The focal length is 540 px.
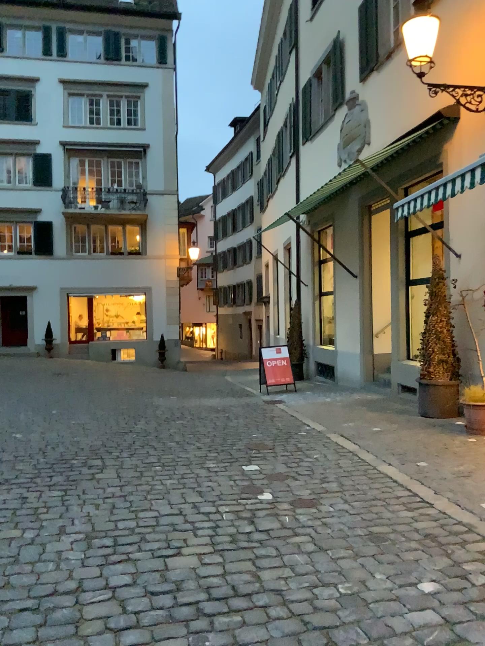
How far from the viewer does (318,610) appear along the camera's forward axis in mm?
2459

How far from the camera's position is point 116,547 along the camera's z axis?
3.11 metres

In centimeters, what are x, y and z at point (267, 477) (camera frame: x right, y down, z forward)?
(22, 138, 457)

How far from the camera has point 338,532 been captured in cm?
336

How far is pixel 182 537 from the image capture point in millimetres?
3270

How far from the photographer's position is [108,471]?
4621 mm

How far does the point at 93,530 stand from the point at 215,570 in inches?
37.1

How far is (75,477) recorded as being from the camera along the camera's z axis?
4.47m

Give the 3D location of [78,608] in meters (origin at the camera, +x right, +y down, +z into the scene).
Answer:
(-0.75, 1.35, 2.46)

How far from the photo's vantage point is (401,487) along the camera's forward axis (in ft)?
13.9

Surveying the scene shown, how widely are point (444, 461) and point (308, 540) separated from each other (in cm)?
214

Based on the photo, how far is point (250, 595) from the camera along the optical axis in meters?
2.60

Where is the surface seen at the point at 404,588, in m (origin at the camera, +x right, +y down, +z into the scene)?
(0.81, 1.35, 2.66)

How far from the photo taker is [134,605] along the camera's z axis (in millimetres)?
2492
